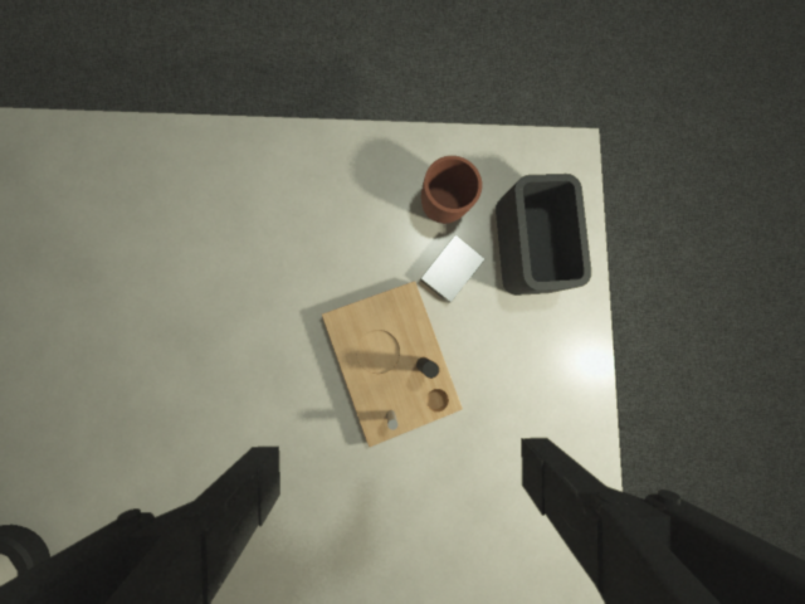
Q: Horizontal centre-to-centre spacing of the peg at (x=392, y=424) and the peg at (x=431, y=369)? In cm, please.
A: 7
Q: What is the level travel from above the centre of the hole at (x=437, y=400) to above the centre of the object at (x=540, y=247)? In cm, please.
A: 22
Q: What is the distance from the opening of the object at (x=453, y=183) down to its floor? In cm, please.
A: 5
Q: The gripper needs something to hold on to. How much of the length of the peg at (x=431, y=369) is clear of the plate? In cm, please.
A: 5
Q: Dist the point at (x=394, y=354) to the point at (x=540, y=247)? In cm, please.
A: 22
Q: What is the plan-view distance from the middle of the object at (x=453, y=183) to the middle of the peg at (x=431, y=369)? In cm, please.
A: 20
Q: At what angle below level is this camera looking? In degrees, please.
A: 83
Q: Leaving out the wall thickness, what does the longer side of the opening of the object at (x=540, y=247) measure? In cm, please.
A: 11
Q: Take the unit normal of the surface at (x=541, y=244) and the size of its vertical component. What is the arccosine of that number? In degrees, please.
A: 0
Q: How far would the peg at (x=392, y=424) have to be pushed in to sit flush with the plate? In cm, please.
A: 4
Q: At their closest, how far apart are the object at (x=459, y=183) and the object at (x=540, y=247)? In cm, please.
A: 3
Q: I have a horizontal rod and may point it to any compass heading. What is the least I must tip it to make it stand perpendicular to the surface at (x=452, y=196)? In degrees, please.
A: 89
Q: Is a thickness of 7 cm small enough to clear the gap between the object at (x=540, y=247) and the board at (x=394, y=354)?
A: Yes.
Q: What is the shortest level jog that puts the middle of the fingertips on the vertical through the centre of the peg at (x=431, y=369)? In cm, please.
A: 5
